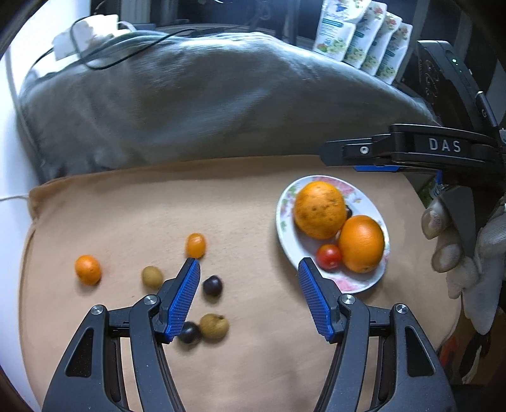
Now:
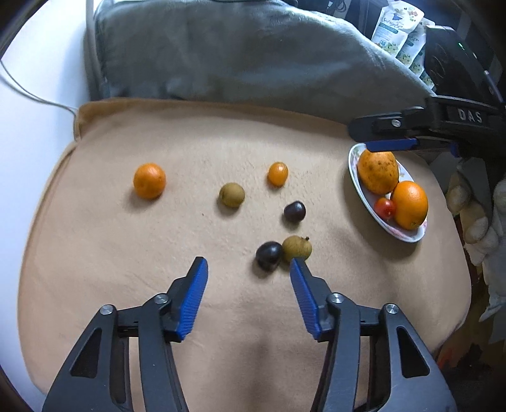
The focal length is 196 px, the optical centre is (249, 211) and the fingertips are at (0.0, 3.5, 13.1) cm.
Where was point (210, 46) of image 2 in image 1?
[113, 114]
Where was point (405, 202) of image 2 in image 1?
[352, 248]
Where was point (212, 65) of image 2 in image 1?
[121, 132]
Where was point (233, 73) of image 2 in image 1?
[140, 138]
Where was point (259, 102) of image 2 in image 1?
[178, 159]
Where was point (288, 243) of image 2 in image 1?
[202, 324]
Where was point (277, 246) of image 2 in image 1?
[192, 327]
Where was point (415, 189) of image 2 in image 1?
[366, 229]
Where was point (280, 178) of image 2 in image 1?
[197, 250]
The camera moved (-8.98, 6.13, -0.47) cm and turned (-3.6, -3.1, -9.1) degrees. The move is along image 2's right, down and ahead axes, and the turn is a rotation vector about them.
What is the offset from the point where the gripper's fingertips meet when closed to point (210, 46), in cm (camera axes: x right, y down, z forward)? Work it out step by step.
In image 1: (113, 114)
Lens distortion: too large to triangulate
Estimated depth ~ 19.0 cm
Right of the camera ~ -5.3 cm
Down from the camera ~ -22.1 cm
Offset = (right, down, depth) - fingertips = (-5.3, -22.1, 19.0) - (0.0, 3.5, 13.1) = (-5.3, -25.6, 5.9) cm
Between the fingers? no
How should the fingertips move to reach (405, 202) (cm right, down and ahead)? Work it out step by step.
In image 1: (352, 248)
Lens distortion: too large to triangulate
Estimated depth ~ 20.4 cm
Right of the camera ~ 21.4 cm
Down from the camera ~ -1.1 cm
Offset = (right, down, depth) - fingertips = (21.4, -1.1, 20.4) - (0.0, 3.5, 13.1) = (21.4, -4.6, 7.3) cm
Between the fingers? no
